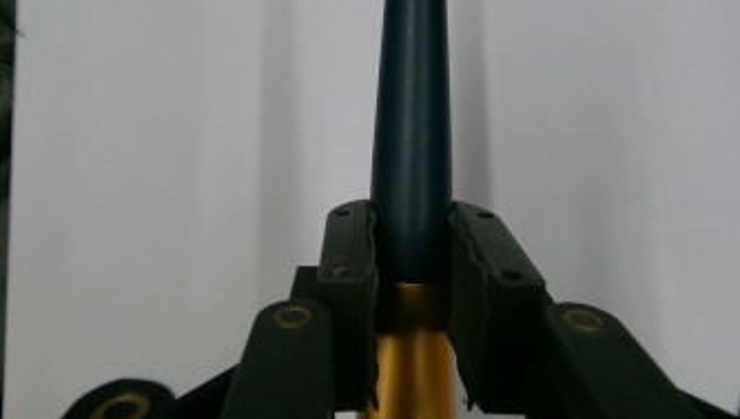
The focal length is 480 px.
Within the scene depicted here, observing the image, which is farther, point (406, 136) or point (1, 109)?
point (1, 109)

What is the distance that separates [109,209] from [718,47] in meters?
0.258

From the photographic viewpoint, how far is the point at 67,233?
0.578 ft

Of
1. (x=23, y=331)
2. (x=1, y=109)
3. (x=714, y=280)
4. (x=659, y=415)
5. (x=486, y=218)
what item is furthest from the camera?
(x=1, y=109)

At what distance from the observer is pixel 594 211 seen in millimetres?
194

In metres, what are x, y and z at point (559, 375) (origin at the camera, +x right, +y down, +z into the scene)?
(0.024, 0.021, 0.061)

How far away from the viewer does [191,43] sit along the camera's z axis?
188mm

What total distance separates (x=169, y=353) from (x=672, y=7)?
248 mm

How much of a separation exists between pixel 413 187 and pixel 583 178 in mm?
128

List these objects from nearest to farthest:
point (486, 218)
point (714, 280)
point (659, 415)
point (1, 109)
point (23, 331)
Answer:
point (659, 415) → point (486, 218) → point (23, 331) → point (714, 280) → point (1, 109)

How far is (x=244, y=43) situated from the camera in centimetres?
19.0

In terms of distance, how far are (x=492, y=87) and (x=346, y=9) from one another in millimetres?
67

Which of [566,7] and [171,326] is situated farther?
[566,7]

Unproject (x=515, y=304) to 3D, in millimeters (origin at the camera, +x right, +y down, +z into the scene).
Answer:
(21, 14, 70)

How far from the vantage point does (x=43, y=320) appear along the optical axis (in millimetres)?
172

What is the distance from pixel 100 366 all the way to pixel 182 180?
0.074m

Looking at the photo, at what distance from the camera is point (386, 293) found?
0.293ft

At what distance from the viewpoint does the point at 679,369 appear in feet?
0.622

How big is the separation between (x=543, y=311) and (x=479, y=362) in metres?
0.012

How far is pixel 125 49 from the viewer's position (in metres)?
0.185

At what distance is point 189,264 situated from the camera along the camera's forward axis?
7.04 inches

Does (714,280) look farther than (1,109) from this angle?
No

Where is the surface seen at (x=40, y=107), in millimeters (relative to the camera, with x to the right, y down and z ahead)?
(-126, -39, 180)
